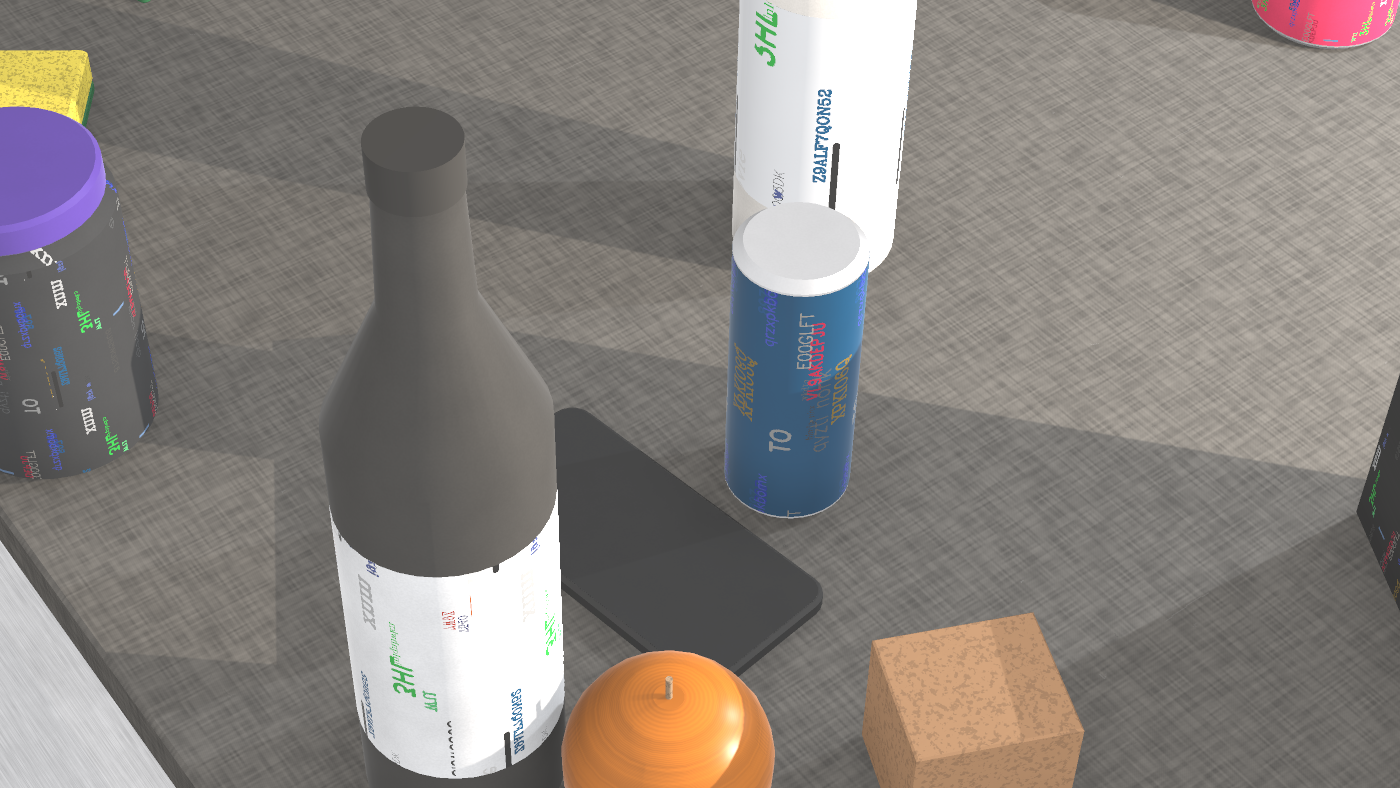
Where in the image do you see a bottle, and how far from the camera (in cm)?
(443, 494), 74.9 cm

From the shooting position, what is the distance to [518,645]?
2.672 feet

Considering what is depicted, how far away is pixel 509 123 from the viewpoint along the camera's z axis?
117.8 cm

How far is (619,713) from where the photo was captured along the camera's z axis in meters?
0.84

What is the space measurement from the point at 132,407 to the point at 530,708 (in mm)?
259

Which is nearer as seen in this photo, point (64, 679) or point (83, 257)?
point (83, 257)

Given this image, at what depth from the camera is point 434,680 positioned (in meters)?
0.81

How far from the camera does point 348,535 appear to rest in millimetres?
780

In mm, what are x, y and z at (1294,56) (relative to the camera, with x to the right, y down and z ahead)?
(305, -173, 1227)

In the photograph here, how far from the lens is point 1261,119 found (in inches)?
46.86

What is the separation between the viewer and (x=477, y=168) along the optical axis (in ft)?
3.78

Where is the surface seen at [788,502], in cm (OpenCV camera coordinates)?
(3.6, 4.5, 98.5)

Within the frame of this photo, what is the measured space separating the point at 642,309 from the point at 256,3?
0.31m

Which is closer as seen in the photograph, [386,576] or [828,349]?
[386,576]

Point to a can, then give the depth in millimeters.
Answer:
[794,357], 926 millimeters

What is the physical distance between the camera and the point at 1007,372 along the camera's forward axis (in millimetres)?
1061

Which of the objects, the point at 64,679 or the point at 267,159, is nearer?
the point at 267,159

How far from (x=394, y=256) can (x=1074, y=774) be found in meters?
0.33

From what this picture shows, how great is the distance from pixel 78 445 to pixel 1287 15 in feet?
2.10
